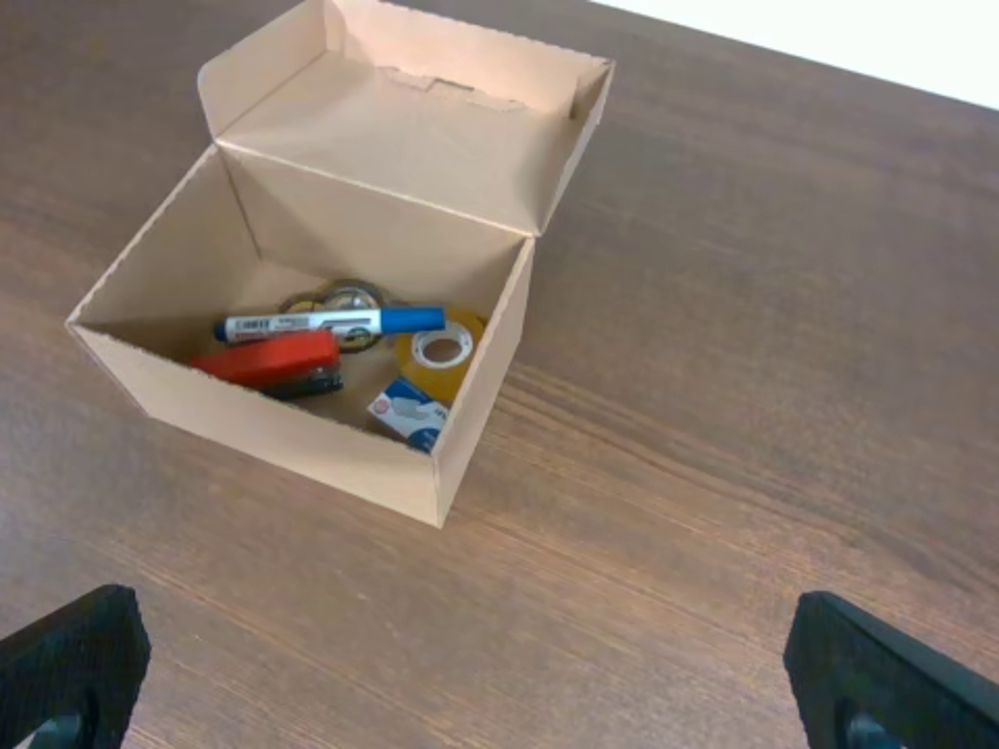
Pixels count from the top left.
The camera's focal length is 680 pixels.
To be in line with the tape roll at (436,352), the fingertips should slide 22 millimeters left.
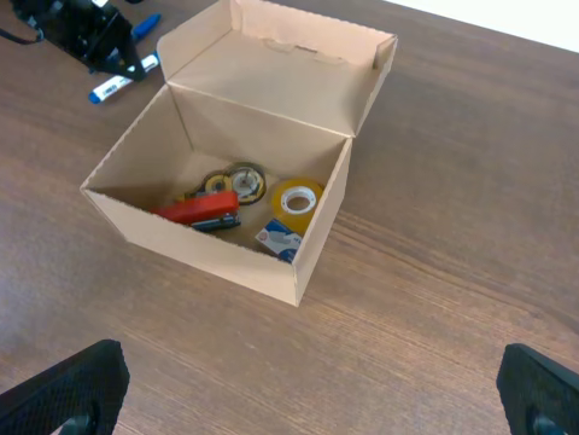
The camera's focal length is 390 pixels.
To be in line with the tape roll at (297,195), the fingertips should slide 20 millimeters left.
